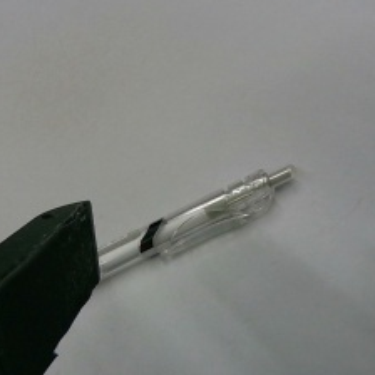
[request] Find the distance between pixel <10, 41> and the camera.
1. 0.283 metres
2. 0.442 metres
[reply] 1
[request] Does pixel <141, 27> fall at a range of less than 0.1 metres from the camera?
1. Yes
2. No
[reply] 2
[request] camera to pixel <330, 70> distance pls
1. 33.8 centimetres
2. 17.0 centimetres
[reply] 2
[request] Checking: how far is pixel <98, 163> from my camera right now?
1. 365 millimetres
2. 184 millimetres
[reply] 2
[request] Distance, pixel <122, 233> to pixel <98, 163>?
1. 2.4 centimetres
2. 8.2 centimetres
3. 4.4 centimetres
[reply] 3
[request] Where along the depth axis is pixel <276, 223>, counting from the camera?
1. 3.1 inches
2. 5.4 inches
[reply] 2
